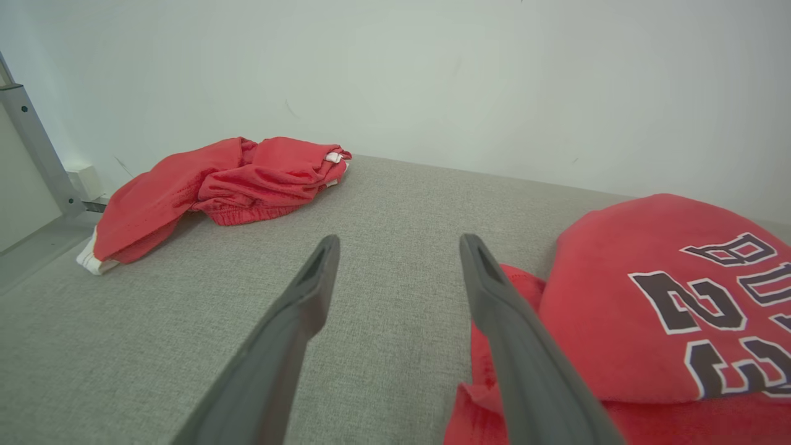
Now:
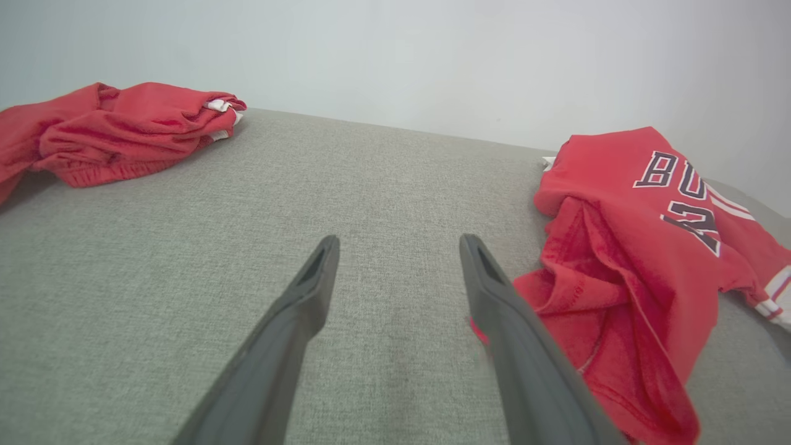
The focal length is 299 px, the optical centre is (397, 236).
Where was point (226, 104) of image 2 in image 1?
[339, 156]
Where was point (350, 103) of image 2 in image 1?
[428, 146]
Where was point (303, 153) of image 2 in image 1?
[402, 200]
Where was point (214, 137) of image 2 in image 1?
[327, 184]
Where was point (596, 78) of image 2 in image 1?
[683, 123]
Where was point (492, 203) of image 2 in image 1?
hidden
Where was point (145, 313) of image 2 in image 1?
hidden
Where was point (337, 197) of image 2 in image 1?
[439, 245]
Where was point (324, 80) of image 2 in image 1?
[406, 125]
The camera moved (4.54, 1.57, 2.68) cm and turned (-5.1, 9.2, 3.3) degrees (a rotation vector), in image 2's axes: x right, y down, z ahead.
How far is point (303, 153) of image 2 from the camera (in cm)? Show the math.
In image 1: (402, 200)
Lens distortion: small
With the camera's turn undone = (402, 200) rotated by (5.1, -9.2, -3.3) degrees = (350, 173)
Parallax in x = 350 - 303 = 47 px
Pixels from centre = 350 - 397 = -47 px
Depth = (focal length * move right - pixels from centre * move ahead) / parallax = (299 * 4.54 - (-47) * 2.68) / 47 = (1357.46 - (-125.96)) / 47 = 1483.42 / 47 = 31.6 cm
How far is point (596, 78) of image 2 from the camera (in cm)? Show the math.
In image 1: (683, 123)
Lens distortion: too large to triangulate
Estimated depth: about 56.7 cm
